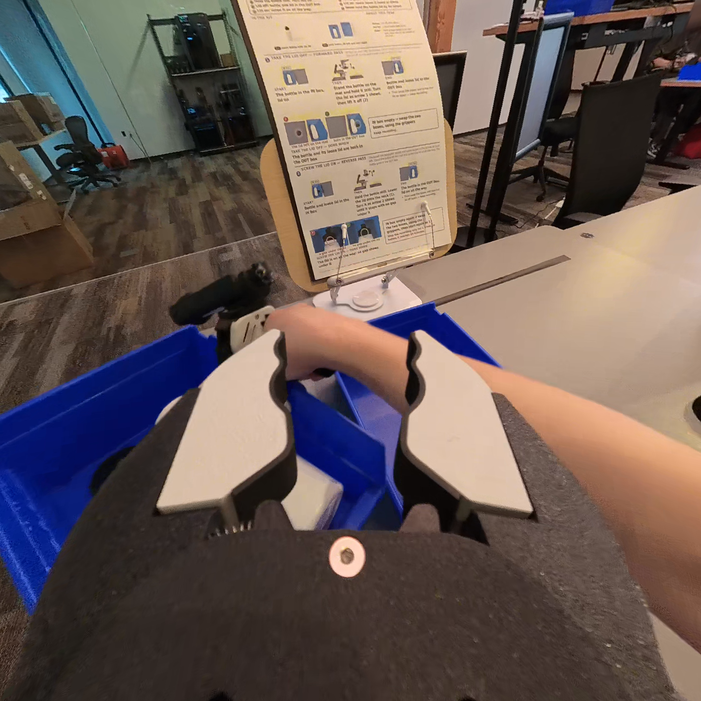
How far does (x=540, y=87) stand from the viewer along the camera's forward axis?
0.853 meters

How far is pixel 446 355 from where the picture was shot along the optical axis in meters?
0.109

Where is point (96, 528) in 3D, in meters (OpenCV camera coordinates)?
(-0.048, 0.034, 0.056)

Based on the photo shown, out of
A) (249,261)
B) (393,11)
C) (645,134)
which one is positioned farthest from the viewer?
(249,261)

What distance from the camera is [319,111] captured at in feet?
1.440

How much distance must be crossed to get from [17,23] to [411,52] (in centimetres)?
726.4

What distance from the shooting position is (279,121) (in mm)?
424

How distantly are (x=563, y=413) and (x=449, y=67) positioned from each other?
43.51 inches

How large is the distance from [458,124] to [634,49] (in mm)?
2940

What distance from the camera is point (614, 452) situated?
0.558ft

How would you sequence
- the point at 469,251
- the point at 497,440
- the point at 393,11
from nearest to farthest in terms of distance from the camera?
the point at 497,440 → the point at 393,11 → the point at 469,251

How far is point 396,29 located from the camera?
462 millimetres

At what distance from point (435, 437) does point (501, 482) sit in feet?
0.057

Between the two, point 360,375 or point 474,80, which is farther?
point 474,80

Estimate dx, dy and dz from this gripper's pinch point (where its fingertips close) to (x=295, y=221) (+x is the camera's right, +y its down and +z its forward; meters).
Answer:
(-0.089, -0.202, 0.332)

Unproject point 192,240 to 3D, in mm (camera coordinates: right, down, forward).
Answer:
(-1524, -1063, 2839)

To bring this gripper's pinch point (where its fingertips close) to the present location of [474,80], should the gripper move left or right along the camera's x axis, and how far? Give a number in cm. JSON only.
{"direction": "right", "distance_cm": 183.3}

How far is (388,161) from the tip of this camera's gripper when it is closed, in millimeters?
468

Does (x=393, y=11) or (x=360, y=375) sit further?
(x=393, y=11)

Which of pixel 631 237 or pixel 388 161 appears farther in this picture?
pixel 631 237

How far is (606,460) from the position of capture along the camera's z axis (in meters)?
0.170

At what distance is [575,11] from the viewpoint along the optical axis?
1.627 meters

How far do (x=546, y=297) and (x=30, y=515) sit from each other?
0.858 m

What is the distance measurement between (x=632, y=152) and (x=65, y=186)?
6.946 m

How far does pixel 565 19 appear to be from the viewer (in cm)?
79.8

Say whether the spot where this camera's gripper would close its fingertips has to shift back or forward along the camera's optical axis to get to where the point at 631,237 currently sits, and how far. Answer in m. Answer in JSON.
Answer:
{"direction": "forward", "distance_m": 0.721}

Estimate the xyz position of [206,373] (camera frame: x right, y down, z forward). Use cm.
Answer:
(-19.6, 3.1, 39.9)
